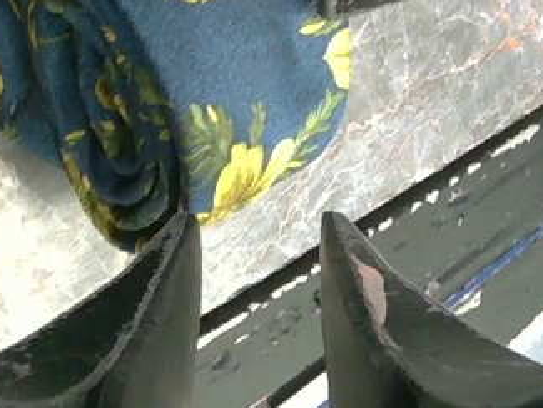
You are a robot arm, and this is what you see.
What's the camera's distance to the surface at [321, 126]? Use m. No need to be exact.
Roughly 0.18 meters.
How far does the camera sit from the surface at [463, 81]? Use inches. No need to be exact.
That's 13 inches.
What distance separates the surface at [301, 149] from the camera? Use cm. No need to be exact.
Roughly 18 centimeters.
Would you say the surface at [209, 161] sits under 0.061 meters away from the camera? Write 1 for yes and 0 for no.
0
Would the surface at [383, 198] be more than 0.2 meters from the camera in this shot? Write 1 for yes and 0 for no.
1
